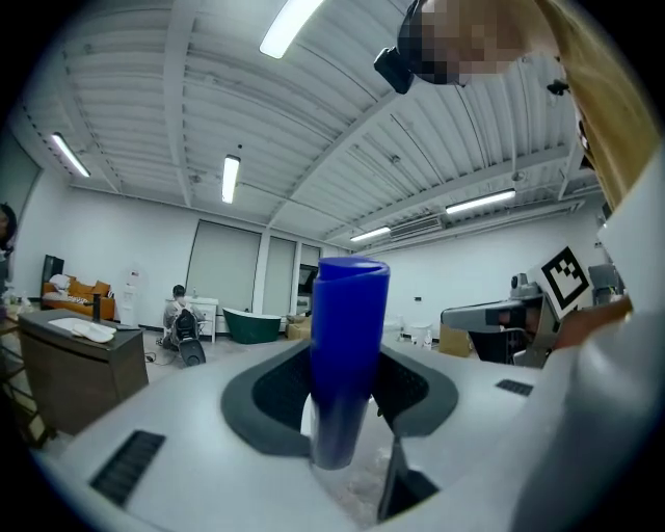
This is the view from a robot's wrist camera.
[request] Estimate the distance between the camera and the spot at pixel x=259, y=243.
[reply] About 3.76 m.
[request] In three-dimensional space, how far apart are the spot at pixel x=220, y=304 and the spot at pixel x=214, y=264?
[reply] About 0.93 m.
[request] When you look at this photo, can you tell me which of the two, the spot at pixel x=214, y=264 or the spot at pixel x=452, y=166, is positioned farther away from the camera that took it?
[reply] The spot at pixel x=214, y=264.
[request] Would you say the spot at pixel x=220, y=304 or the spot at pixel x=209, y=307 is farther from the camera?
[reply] The spot at pixel x=220, y=304.
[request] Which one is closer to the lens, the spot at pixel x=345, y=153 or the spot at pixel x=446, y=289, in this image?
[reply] The spot at pixel x=345, y=153.
